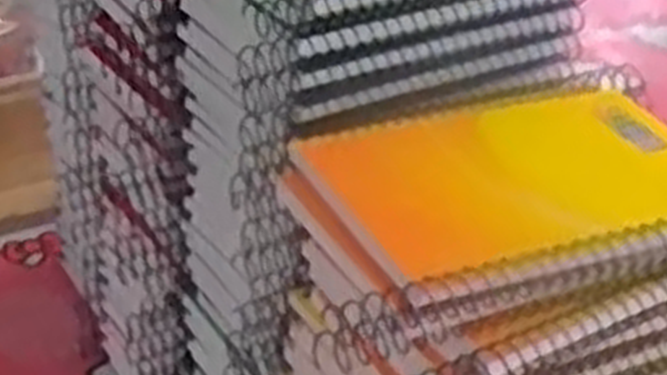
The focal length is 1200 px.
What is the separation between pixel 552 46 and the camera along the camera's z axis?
48.3 cm

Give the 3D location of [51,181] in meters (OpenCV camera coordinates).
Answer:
(-0.187, -0.004, 0.785)

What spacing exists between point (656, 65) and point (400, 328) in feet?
2.60

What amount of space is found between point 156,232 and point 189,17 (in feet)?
0.40

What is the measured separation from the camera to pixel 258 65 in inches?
15.92

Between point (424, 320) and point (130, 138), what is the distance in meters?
0.22

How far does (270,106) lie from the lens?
0.41 metres

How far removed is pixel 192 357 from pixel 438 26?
0.695 ft

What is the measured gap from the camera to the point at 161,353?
0.58 m

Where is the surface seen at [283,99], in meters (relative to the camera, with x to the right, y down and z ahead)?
(-0.017, -0.030, 0.414)

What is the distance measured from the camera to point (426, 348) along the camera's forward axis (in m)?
0.35

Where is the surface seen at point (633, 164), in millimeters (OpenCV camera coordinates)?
(100, -8, 416)

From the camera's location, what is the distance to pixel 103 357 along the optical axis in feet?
2.17

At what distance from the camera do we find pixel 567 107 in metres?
0.43

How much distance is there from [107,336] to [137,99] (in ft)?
0.61

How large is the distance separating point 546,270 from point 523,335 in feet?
0.07

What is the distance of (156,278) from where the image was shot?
1.820 ft

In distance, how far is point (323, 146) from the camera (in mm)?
403
